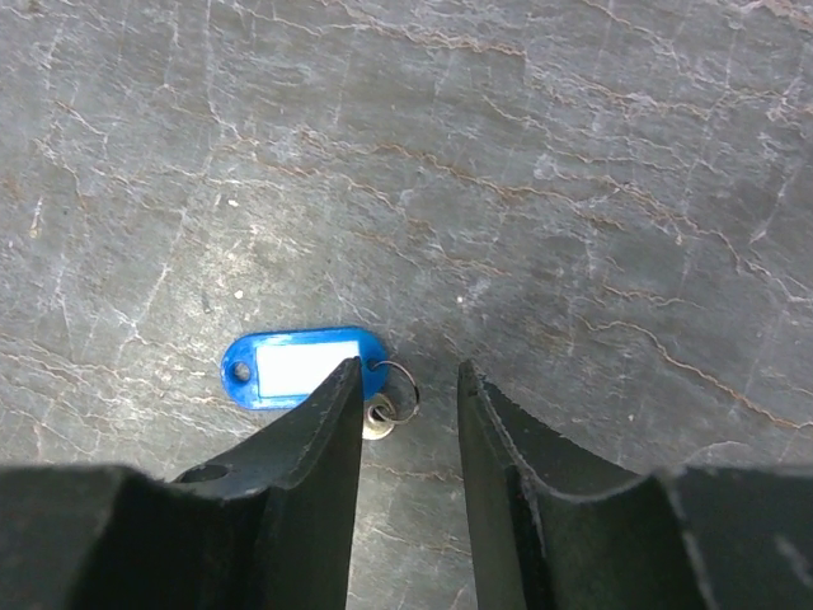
i need the depth for the blue tag
[cm] Reply in plain English. In camera coordinates, the blue tag has a depth of 15.6 cm.
Does reaching the blue tag mean moving the hand left or right? Reply in plain English. Horizontally, the blue tag is offset from the gripper to the left.
